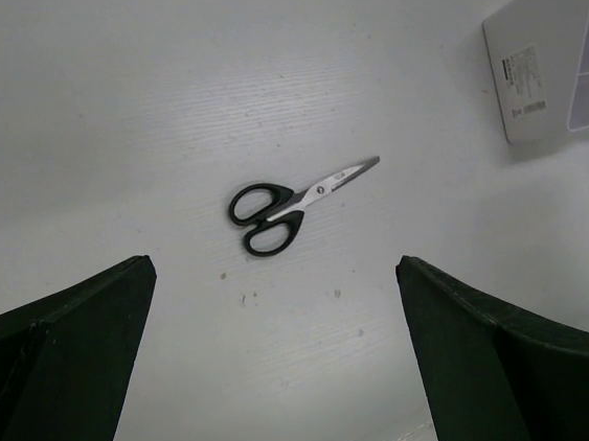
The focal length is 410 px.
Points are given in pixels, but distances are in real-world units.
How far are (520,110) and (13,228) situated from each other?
0.48m

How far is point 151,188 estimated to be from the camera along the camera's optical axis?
1.105 ft

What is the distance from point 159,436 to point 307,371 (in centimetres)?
13.5

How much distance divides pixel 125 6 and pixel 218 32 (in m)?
0.08

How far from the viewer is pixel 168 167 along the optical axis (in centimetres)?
34.2

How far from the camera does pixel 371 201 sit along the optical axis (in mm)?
399

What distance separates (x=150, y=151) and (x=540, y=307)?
0.45m

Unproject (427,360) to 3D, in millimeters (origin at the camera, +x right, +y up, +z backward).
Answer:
(40, -42, -123)

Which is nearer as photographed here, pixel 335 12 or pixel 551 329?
pixel 551 329

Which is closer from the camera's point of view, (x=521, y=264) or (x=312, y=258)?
(x=312, y=258)

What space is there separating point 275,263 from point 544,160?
1.109 feet

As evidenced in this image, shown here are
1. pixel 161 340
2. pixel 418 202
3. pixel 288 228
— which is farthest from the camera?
pixel 418 202

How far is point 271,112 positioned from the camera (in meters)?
0.37

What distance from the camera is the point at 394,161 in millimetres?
408

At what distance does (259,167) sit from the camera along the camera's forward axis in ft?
1.20

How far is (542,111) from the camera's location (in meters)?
0.40

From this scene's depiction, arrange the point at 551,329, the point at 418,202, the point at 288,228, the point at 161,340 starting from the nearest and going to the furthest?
the point at 551,329 → the point at 161,340 → the point at 288,228 → the point at 418,202

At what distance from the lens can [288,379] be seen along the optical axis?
36.9cm

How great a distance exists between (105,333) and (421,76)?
0.40m

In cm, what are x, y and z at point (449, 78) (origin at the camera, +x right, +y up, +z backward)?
(16.3, 15.0, -43.0)

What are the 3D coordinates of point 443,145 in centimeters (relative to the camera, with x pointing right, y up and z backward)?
(15.5, 7.8, -42.6)

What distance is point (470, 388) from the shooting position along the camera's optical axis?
0.306 ft

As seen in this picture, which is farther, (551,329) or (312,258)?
(312,258)
